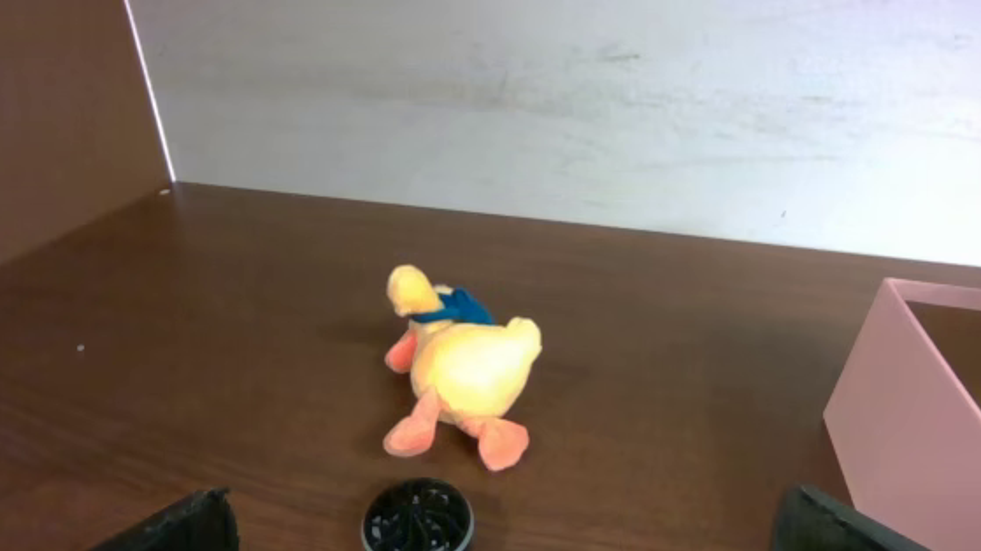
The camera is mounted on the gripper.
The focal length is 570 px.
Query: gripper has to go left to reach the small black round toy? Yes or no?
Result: Yes
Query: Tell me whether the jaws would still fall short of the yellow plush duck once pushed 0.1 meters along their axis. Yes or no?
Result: Yes
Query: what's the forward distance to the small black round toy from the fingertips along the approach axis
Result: 0.12 meters
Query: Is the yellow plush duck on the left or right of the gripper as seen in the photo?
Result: Left
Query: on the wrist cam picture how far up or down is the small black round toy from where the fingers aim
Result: 0.13 meters down
